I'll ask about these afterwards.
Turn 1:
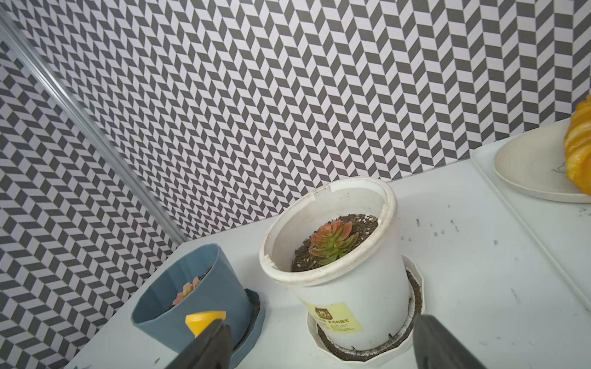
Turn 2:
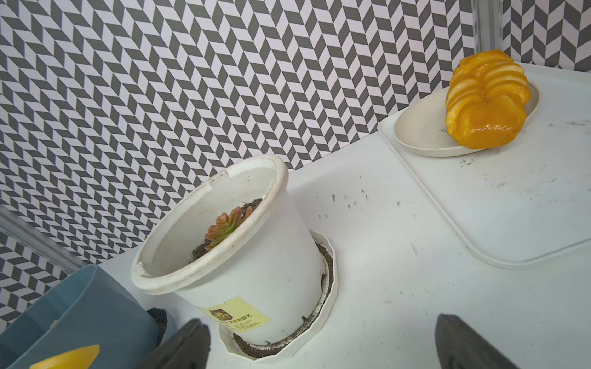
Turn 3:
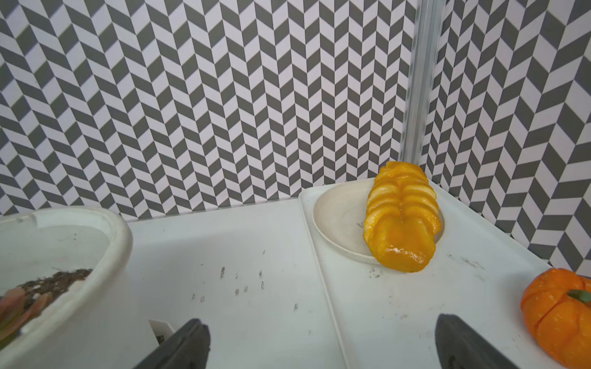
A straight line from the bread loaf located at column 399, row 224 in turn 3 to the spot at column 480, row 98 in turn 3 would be 23.8 centimetres long.
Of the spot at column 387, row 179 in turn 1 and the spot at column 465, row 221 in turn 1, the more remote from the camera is the spot at column 387, row 179 in turn 1.
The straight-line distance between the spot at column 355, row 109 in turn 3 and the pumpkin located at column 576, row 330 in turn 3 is 37.4 centimetres.
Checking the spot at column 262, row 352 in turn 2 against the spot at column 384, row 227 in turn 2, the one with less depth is the spot at column 262, row 352 in turn 2.
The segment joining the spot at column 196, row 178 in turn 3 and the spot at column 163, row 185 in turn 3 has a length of 6.1 centimetres.
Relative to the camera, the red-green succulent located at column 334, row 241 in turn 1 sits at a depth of 28.2 centimetres.
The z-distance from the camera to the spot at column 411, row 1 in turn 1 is 40.3 centimetres.
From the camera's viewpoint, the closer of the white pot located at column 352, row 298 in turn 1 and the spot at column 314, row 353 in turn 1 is the white pot located at column 352, row 298 in turn 1.
